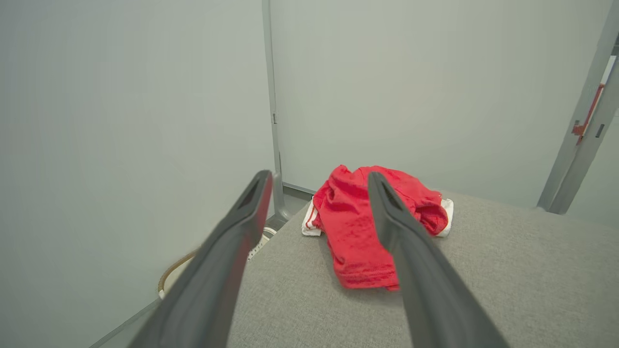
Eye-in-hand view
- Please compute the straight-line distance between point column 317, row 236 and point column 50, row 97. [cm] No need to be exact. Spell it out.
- Forty-eight centimetres.
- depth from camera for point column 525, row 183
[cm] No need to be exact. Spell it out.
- Sixty-seven centimetres.
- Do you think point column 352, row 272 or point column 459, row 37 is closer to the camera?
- Point column 352, row 272.
